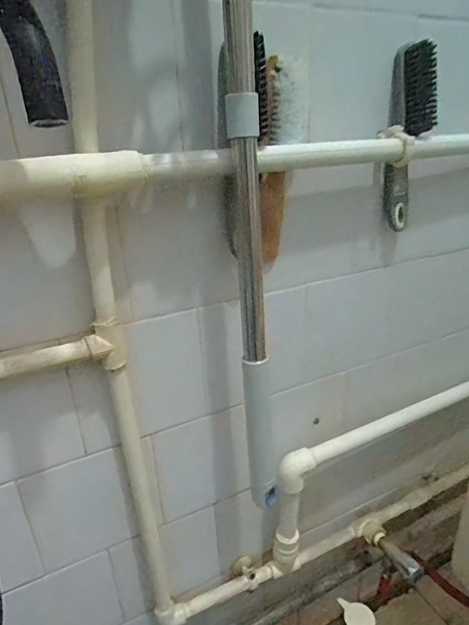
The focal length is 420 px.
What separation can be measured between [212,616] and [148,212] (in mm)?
794

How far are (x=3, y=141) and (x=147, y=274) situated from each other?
17.4cm

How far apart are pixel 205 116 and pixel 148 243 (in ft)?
0.46

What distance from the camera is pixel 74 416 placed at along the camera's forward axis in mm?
468

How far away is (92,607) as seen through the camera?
23.94 inches

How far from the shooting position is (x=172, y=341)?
1.616ft

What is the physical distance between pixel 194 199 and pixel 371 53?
0.28 m

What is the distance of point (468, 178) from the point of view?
0.74m

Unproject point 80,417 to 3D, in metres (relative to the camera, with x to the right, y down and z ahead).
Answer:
(-0.171, 0.117, 0.471)

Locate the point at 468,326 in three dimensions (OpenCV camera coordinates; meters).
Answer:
(0.586, 0.034, 1.059)

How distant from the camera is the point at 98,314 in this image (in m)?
0.42

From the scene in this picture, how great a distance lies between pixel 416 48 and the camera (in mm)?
474

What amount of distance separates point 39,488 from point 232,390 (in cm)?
25.1

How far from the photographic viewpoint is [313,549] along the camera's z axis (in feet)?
2.34

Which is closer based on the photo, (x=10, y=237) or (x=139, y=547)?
(x=10, y=237)

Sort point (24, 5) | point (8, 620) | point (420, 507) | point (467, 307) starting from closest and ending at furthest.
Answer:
point (24, 5), point (8, 620), point (420, 507), point (467, 307)

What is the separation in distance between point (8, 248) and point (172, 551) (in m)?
0.44

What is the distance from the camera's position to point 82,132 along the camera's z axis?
362 millimetres

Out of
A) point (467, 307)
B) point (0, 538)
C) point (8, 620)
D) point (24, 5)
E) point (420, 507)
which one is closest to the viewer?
point (24, 5)

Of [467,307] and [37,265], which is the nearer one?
[37,265]

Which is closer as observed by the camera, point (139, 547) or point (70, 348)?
point (70, 348)

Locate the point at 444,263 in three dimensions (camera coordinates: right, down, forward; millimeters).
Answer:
(510, -119, 1030)

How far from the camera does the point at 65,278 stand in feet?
1.35
